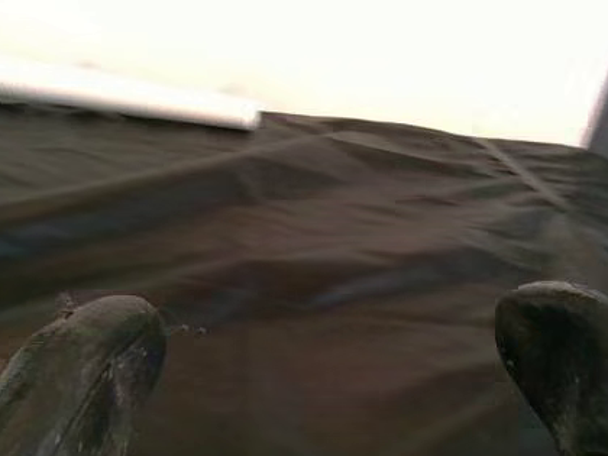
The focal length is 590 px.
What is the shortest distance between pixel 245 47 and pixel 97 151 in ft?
0.82

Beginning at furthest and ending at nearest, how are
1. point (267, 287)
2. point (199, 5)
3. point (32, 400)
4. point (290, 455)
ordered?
point (199, 5) → point (267, 287) → point (290, 455) → point (32, 400)

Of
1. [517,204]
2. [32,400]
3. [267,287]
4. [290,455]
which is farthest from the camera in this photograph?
[517,204]

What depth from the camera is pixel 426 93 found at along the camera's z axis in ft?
2.03

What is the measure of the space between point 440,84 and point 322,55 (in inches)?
5.05

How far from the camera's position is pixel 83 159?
0.36m

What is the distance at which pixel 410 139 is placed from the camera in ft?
1.72

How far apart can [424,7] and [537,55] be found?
133 millimetres

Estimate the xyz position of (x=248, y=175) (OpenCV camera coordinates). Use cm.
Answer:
(-3.5, -3.2, 36.5)

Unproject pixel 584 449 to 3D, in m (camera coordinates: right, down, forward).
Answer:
(0.037, 0.029, 0.075)

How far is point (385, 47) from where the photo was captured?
0.60 meters

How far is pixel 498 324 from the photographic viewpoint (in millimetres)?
103

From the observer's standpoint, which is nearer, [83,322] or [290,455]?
[83,322]

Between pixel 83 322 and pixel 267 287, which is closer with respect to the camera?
pixel 83 322

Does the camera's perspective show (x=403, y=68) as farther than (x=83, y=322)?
Yes

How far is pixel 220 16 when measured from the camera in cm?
57.4

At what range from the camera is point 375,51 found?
60.1 centimetres

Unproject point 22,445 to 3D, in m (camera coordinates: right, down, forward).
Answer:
(-0.029, 0.023, 0.058)

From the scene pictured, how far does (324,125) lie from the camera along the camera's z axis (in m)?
0.53

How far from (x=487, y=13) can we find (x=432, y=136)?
158 mm

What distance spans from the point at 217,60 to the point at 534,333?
0.54m

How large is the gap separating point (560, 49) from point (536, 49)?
1.13 inches

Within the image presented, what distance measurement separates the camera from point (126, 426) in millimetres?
82
